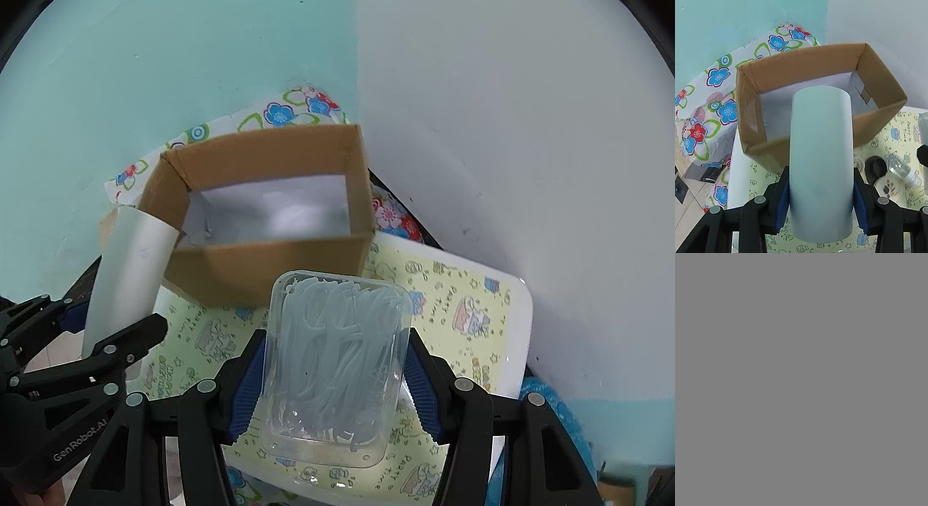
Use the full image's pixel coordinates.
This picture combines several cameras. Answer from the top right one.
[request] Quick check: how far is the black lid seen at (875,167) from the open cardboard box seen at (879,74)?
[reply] 18 cm
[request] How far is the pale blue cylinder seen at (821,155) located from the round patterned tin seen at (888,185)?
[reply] 27 cm
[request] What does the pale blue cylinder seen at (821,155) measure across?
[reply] 4 cm
